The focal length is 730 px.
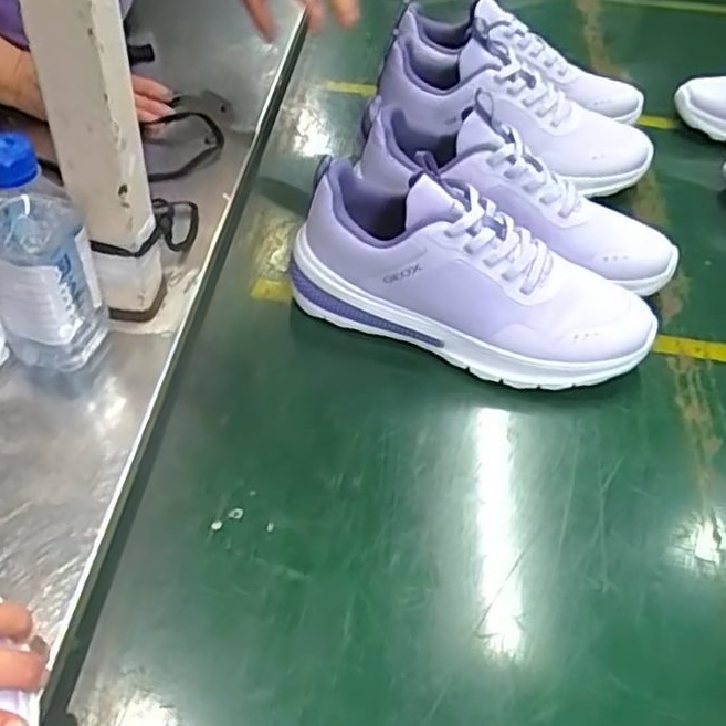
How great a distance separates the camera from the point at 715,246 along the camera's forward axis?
2.451 feet

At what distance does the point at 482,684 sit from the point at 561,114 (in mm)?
491

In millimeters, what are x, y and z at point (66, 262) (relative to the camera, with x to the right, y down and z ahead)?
(-180, -62, 430)

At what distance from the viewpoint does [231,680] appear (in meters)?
0.395

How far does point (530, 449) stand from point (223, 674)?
0.245m

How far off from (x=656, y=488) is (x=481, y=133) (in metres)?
0.288

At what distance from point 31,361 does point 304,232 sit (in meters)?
0.218

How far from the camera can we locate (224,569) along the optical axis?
43.6 centimetres

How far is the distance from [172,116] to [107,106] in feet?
1.042

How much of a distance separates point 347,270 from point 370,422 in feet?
0.368

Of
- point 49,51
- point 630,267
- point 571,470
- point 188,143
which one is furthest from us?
point 188,143

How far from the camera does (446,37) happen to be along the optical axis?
0.703 metres

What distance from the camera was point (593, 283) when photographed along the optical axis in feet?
1.761

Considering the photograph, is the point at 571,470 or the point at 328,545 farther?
the point at 571,470

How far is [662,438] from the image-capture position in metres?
0.527

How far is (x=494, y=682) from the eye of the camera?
40.9 centimetres

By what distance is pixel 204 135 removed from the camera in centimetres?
67.9

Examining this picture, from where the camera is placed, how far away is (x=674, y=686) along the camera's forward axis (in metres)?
0.415

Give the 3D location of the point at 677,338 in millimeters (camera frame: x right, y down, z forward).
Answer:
(248, -21, 587)

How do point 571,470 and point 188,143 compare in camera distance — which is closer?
point 571,470

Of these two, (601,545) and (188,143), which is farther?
(188,143)

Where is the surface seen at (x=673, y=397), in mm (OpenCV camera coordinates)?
(228, 24, 551)

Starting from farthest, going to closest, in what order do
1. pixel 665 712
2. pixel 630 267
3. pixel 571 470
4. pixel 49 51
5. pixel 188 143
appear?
pixel 188 143 → pixel 630 267 → pixel 571 470 → pixel 665 712 → pixel 49 51
